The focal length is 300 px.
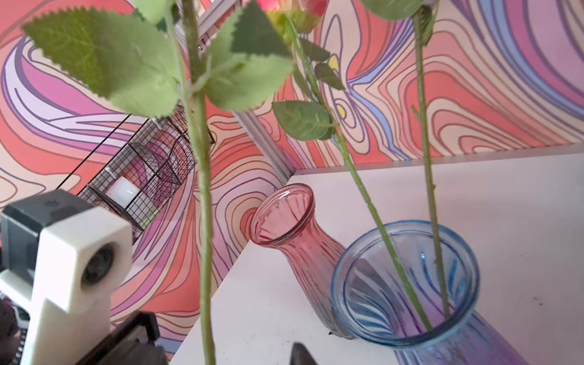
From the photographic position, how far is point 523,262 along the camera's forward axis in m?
0.444

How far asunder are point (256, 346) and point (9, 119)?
0.639 meters

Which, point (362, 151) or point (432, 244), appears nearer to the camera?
point (432, 244)

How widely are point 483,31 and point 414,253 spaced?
375 millimetres

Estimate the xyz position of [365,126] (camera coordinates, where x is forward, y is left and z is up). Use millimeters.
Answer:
(719, -148, 113)

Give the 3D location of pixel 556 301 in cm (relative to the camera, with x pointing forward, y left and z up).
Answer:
(39.7, -27.2, -11.9)

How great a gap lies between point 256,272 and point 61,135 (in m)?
0.520

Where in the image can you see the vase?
(416, 280)

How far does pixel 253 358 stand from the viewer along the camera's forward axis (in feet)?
1.758

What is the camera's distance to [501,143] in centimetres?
60.1

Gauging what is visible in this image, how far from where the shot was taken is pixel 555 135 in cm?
55.6

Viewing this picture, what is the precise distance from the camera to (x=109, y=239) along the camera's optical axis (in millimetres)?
108

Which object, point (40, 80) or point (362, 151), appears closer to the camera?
point (40, 80)

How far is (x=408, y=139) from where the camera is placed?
686 millimetres

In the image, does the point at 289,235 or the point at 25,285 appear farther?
the point at 289,235

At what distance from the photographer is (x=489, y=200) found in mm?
533

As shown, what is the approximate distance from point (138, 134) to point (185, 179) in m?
0.159

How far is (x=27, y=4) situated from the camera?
1.722 ft
